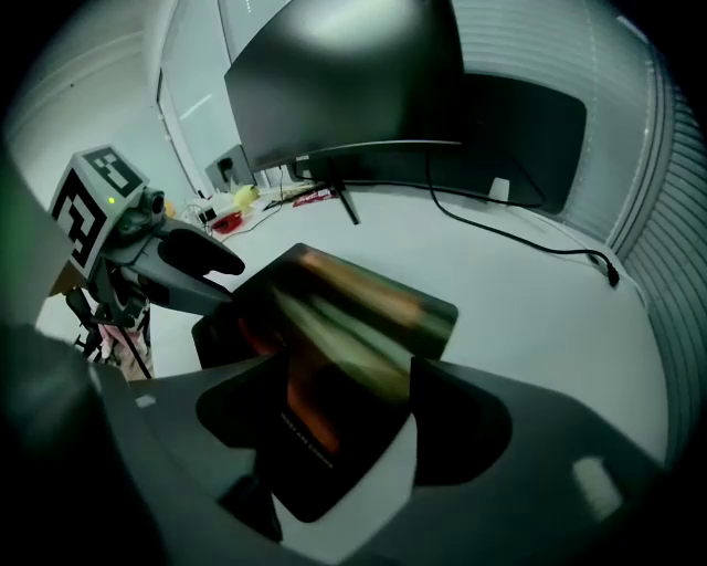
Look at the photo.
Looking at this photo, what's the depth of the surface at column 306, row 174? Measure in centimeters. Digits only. 48.7
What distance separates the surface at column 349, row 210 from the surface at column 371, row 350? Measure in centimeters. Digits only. 25.3
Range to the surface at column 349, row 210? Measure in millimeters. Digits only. 296
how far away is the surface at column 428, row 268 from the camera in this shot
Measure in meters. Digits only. 0.181
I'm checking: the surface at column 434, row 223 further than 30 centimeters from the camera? no
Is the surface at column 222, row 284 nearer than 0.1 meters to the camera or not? no
